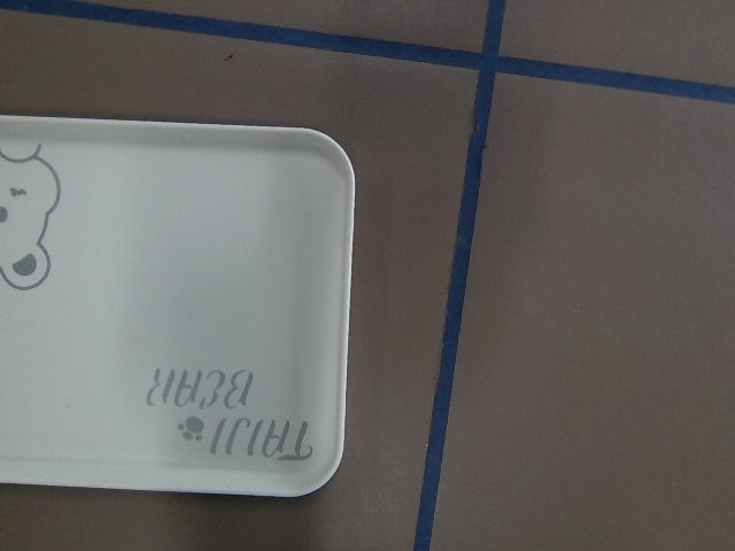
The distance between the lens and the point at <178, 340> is 33.3 cm.
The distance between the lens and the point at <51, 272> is 33.2 cm.
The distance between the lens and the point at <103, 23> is 32.8 cm.
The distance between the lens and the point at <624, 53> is 33.0 cm.
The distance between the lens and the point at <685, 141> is 33.2 cm.
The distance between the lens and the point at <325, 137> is 32.3 cm.
